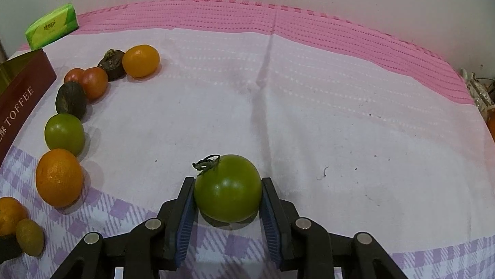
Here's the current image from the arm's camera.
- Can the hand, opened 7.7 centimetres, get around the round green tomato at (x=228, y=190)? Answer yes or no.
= Yes
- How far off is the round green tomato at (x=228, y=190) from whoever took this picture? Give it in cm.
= 9.5
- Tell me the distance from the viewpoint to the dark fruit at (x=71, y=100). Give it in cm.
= 14.6
